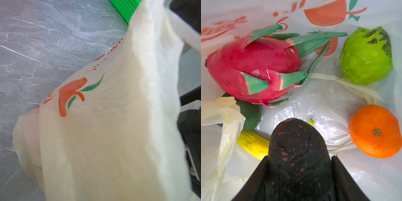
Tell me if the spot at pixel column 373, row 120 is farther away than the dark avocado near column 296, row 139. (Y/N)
Y

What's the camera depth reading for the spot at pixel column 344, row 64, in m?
0.174

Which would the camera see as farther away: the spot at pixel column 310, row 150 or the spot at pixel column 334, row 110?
spot at pixel column 334, row 110

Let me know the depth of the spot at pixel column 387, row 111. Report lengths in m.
0.161

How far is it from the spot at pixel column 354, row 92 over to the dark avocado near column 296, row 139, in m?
0.171

